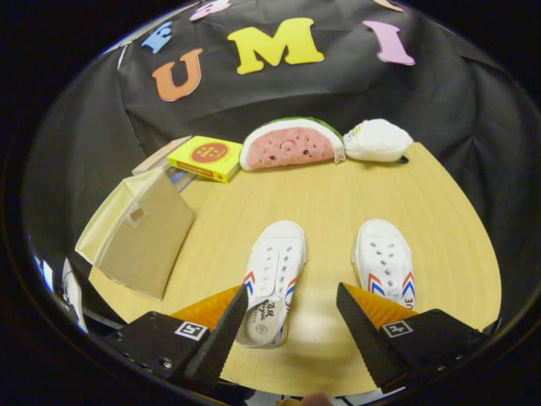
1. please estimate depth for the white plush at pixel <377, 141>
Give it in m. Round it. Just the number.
0.37
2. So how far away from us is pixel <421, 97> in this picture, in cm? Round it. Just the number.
41
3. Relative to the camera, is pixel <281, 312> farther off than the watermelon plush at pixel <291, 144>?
no
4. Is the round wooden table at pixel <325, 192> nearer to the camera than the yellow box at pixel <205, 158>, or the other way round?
round wooden table
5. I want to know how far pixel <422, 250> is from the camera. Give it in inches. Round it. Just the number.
8
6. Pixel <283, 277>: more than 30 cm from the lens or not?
no
